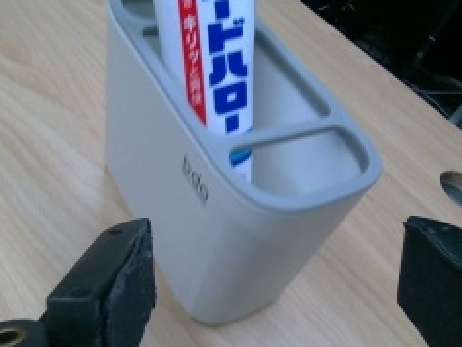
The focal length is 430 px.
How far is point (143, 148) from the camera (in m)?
0.21
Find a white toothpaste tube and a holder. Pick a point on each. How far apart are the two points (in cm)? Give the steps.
White toothpaste tube: pixel (204, 8), depth: about 17.3 cm
Holder: pixel (241, 230), depth: about 16.1 cm
Offset across the image: about 9.1 cm
Depth offset = 17.3 - 16.1 = 1.2 cm
Distance = sqrt(offset across the image^2 + depth offset^2) = sqrt(9.1^2 + 1.2^2) = 9.2 cm
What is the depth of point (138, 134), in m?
0.21
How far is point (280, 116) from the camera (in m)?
0.23
